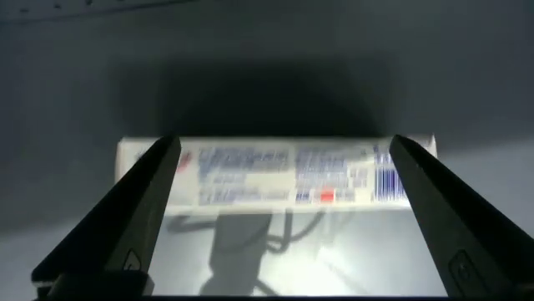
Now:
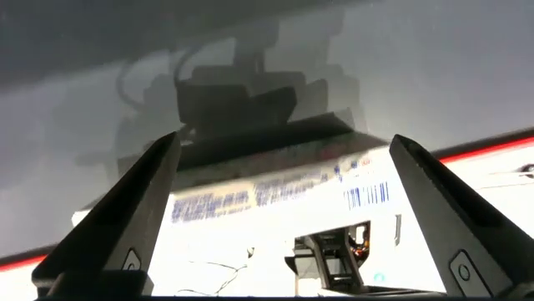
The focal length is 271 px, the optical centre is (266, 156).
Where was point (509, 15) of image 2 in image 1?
[519, 189]
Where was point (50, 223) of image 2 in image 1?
out of view
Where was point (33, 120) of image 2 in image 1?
hidden
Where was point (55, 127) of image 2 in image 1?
hidden
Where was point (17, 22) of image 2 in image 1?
[84, 163]
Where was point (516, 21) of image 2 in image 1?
[527, 194]
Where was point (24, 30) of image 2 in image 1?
[87, 169]
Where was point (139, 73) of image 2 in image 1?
[178, 214]
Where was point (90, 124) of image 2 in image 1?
hidden
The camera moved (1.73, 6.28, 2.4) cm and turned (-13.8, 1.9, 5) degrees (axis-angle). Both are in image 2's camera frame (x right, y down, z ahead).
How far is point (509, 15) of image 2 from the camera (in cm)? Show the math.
Match in image 1: (519, 189)
Lens distortion: small
Corrected for the turn = (519, 189) rotated by (13.8, -1.9, -5) degrees = (504, 102)
Disparity in y = 102 - 15 = 87 px
Pixels from centre = 102 - 156 = -54 px
Depth = (focal length * move down - pixels from centre * move ahead) / disparity = (271 * 6.28 - (-54) * 2.4) / 87 = (1701.88 - (-129.6)) / 87 = 1831.48 / 87 = 21.1 cm
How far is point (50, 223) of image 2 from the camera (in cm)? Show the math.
Match in image 1: out of view, so can't triangulate
Depth by eye: about 21.8 cm
